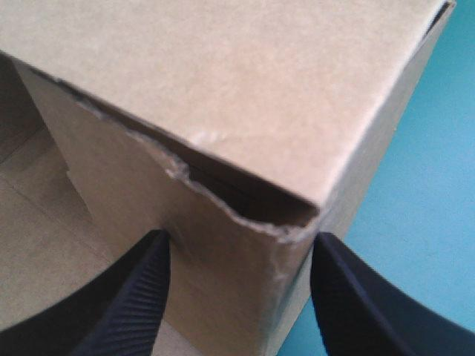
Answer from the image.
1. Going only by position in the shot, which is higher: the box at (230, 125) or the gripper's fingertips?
The box at (230, 125) is higher in the shot.
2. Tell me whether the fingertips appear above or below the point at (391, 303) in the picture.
The fingertips appear above the point at (391, 303) in the picture.
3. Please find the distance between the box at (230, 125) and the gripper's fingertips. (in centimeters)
About 5.3 cm from the box at (230, 125).
